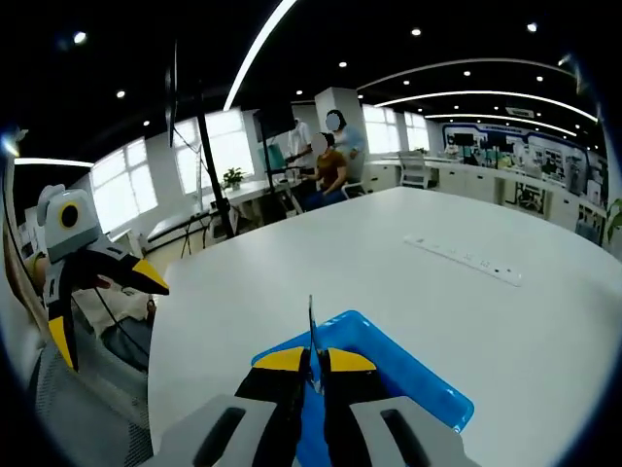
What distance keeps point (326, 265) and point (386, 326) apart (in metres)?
0.196

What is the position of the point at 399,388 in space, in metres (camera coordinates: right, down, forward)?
(0.084, 0.137, 0.153)

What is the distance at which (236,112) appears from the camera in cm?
349.8

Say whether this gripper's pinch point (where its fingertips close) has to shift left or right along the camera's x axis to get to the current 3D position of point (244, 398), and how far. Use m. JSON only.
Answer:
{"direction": "left", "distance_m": 0.027}

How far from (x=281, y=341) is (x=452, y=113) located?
281.05 inches

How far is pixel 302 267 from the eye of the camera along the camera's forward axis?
0.421 meters

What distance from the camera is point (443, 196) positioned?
2.539ft

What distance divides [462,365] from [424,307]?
109 mm

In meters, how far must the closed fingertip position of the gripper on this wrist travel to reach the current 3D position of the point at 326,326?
0.077

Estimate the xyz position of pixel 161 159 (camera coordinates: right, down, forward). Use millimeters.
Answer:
(-3115, -1812, 3064)

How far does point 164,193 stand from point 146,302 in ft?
12.763

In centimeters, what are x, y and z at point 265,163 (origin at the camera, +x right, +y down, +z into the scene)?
(-45.4, -78.7, 178.8)

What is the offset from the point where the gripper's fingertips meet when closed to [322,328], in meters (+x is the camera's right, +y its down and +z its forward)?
(0.004, 0.020, 0.072)

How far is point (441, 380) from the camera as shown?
111 mm

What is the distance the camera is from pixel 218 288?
39.2 cm

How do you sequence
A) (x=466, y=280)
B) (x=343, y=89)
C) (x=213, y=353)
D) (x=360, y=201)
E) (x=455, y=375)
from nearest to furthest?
(x=455, y=375) → (x=213, y=353) → (x=466, y=280) → (x=360, y=201) → (x=343, y=89)

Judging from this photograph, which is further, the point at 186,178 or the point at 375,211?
the point at 186,178

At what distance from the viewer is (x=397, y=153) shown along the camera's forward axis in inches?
100.54

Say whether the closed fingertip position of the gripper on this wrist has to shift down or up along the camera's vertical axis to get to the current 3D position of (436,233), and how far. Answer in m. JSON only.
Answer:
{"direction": "up", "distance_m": 0.099}

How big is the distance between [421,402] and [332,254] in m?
0.353

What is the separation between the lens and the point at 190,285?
0.418 metres

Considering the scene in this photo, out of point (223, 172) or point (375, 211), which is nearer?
point (375, 211)

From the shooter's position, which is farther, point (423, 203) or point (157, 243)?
point (157, 243)

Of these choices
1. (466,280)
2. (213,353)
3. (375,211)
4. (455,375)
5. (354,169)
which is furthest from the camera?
(354,169)

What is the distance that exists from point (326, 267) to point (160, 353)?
0.350m

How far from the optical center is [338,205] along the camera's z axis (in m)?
0.823

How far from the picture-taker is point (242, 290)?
37.6 centimetres
